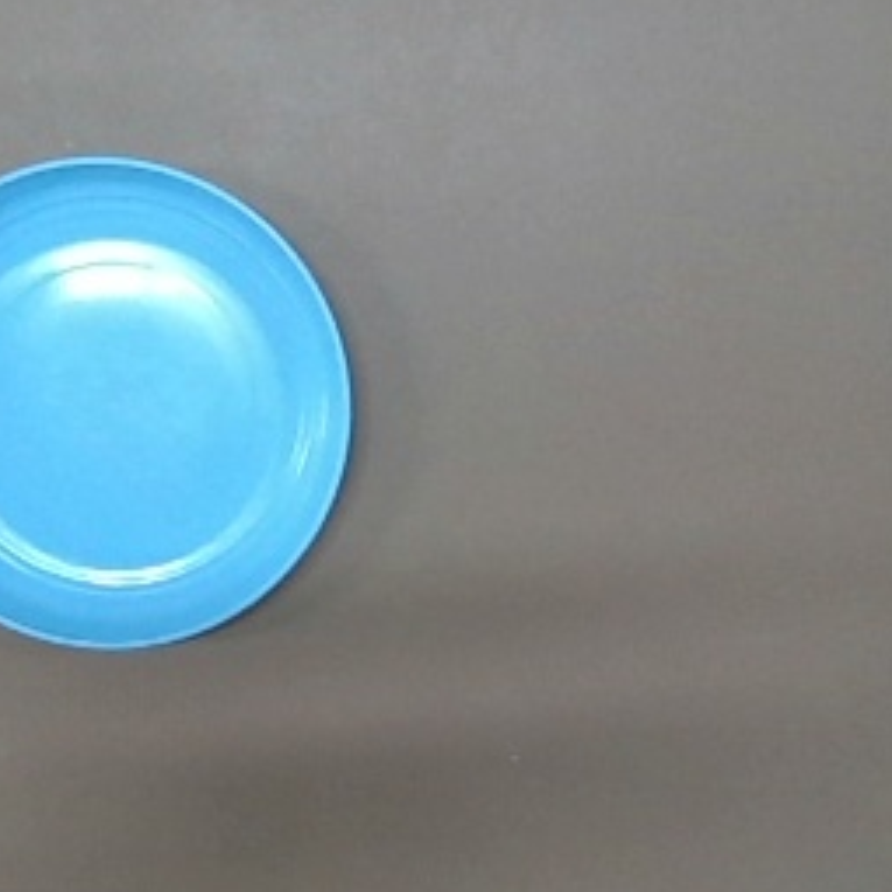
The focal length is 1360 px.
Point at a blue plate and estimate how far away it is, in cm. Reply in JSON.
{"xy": [106, 397], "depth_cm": 56.1}
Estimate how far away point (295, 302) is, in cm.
54.5
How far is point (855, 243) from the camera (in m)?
0.56
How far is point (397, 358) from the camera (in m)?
0.56
